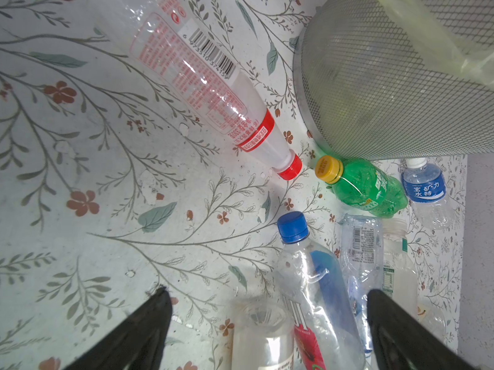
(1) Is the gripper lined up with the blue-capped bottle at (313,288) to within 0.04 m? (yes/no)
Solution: no
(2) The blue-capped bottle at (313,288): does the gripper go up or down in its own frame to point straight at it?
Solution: down
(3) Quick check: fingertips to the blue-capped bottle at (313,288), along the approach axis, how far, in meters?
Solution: roughly 0.073 m
